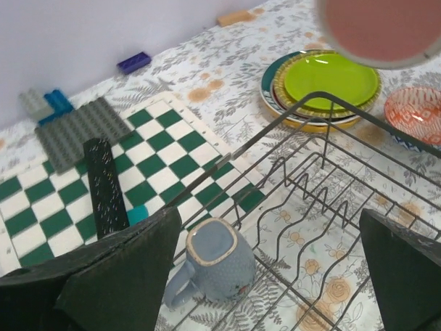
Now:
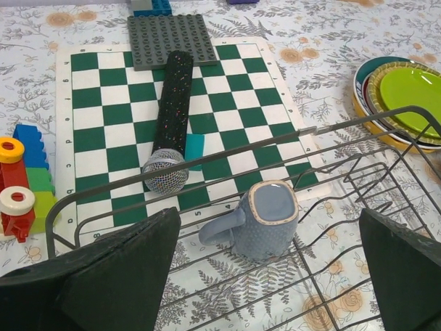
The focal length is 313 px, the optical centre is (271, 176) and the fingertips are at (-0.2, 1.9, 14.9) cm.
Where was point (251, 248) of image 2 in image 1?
[218, 290]
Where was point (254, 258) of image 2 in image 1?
[227, 296]
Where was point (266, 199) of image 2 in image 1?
[204, 241]
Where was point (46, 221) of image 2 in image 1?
out of view
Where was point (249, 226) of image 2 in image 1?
[200, 272]
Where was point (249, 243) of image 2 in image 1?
[213, 286]
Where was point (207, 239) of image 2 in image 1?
[173, 301]
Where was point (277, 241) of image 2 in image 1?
[234, 273]
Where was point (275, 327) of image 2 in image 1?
out of view
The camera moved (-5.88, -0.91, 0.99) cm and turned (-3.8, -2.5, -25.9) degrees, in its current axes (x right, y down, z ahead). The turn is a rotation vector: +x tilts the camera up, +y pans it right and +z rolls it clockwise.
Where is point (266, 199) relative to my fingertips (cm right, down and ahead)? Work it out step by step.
Same point in image 1: (204, 241)
Lens distortion: small
With the camera's turn undone = (204, 241) rotated by (3.8, 2.5, 25.9) degrees = (202, 188)
Parallax in x = 202 - 266 = -64 px
Pixels from centre = 202 - 271 = -69 px
Depth = (focal length · move right - pixels from centre · move ahead) / parallax = (313 · (-5.88) - (-69) · 0.99) / (-64) = (-1840.44 - (-68.31)) / (-64) = -1772.13 / (-64) = 27.7 cm
Right of the camera = (x - centre x) · depth / focal length = (266 - 271) · 27.7 / 313 = -0.4 cm
Down from the camera = (y - centre y) · depth / focal length = (199 - 176) · 27.7 / 313 = 2.0 cm
From the fingertips = (right, down, depth) - fingertips = (-0.4, 2.0, 27.7) - (-0.2, 1.9, 14.9) = (-0.2, 0.1, 12.8) cm
Is that point where the fingertips would close? no
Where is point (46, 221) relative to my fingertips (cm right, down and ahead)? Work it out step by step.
Same point in image 1: out of view, so can't triangulate
Estimated depth ≈ 22.7 cm
Right of the camera ≈ -16.5 cm
Down from the camera ≈ 3.3 cm
From the fingertips = (right, down, depth) - fingertips = (-16.5, 3.3, 22.7) - (-0.2, 1.9, 14.9) = (-16.3, 1.4, 7.8) cm
Is that point where the fingertips would close? no
